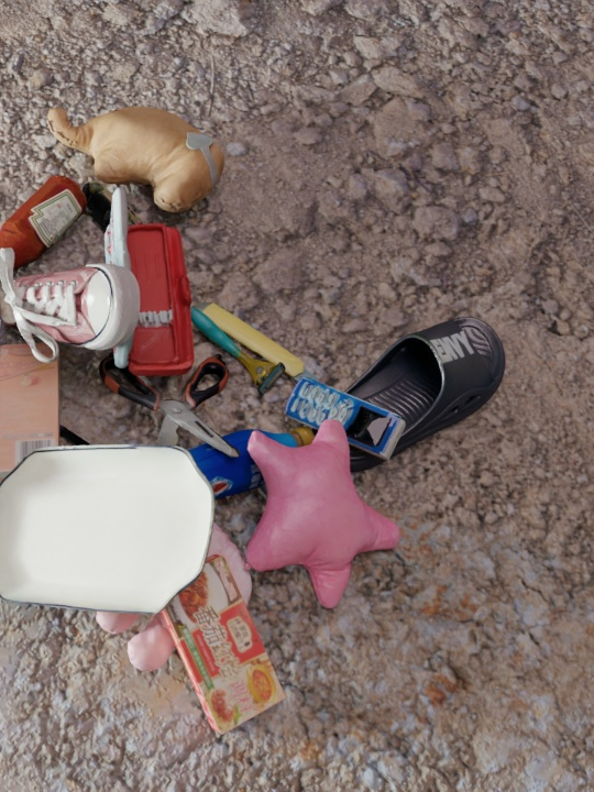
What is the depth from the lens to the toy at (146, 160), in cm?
125.9
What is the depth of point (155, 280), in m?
1.069
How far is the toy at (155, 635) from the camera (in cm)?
99.9
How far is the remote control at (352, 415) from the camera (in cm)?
108.7
